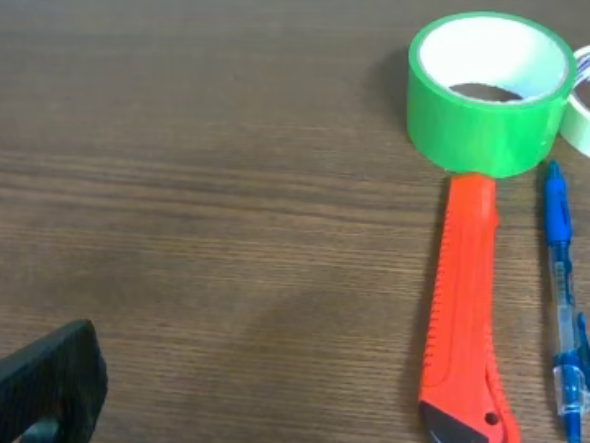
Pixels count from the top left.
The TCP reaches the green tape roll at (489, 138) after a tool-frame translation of 6.5cm to the right, 3.4cm down and 17.9cm forward.
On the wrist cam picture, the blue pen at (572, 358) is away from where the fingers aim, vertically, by 9.5cm down.
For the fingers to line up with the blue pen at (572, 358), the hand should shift 8.7cm to the right.
